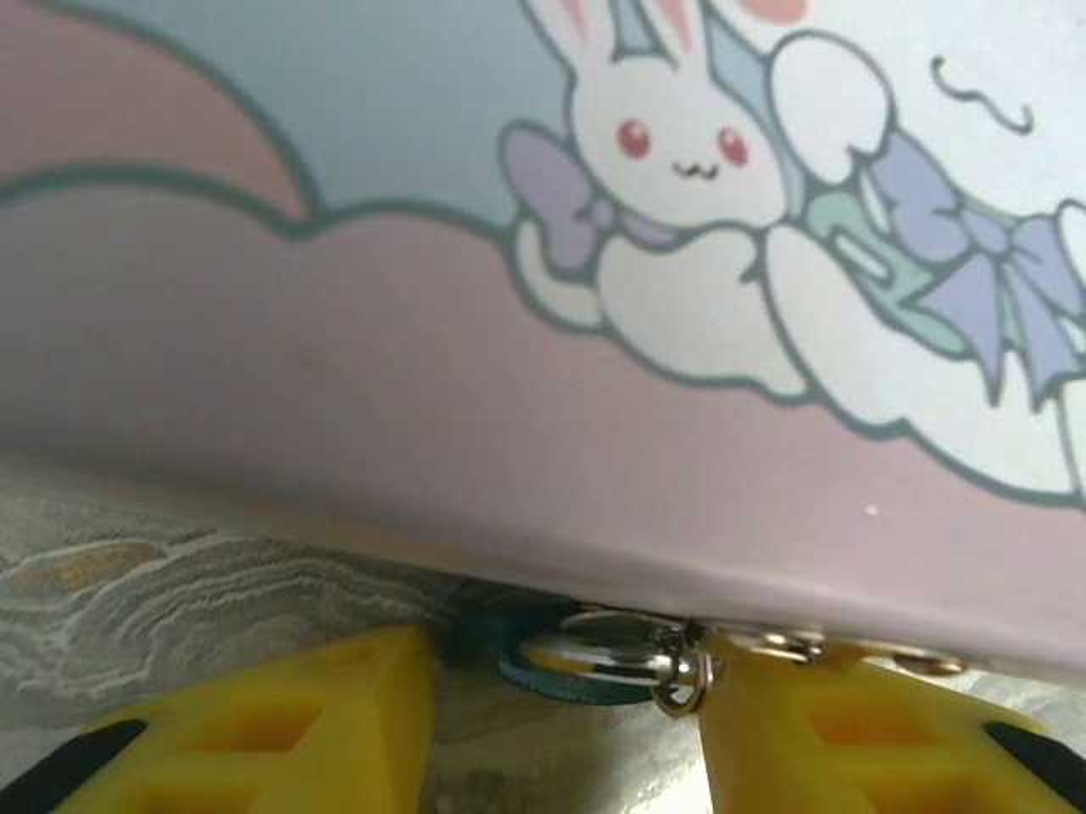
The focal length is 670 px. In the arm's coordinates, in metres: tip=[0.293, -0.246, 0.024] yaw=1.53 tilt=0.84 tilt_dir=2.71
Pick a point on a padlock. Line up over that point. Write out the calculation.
Padlock: at (586, 657)
Going straight down, the gripper lands at: (560, 658)
Error right in the picture ~ 0.000 m
Error up in the picture ~ 0.001 m
Picture right, in the arm's axes = (cos(yaw), sin(yaw)) = (cos(1.53), sin(1.53)) = (0.041, 0.999)
Picture up, in the arm's axes = (-sin(yaw), cos(yaw)) = (-0.999, 0.041)
Move = error right * picture right + error up * picture up = 0.000 * (0.041, 0.999) + 0.001 * (-0.999, 0.041) = (-0.001, 0.000) m
New position = tip + move = (0.293, -0.246) + (-0.001, 0.000) = (0.292, -0.246) m
Length of the move = sqrt((-0.001)**2 + 0.000**2) = 0.001 m
Lined up before moving (within 0.02 m)? 0.001 < 0.02, so yes
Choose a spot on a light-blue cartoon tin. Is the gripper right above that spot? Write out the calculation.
Light-blue cartoon tin: at (426, 424)
Going straight down, the gripper lands at: (560, 658)
Error right in the picture ~ -0.029 m
Error up in the picture ~ 0.019 m
Picture right, in the arm's axes = (cos(yaw), sin(yaw)) = (cos(1.53), sin(1.53)) = (0.041, 0.999)
Picture up, in the arm's axes = (-sin(yaw), cos(yaw)) = (-0.999, 0.041)
Move = error right * picture right + error up * picture up = -0.029 * (0.041, 0.999) + 0.019 * (-0.999, 0.041) = (-0.020, -0.028) m
New position = tip + move = (0.293, -0.246) + (-0.020, -0.028) = (0.273, -0.274) m
Length of the move = sqrt((-0.020)**2 + (-0.028)**2) = 0.034 m
Lined up (within 0.02 m)? 0.034 >= 0.02, so no
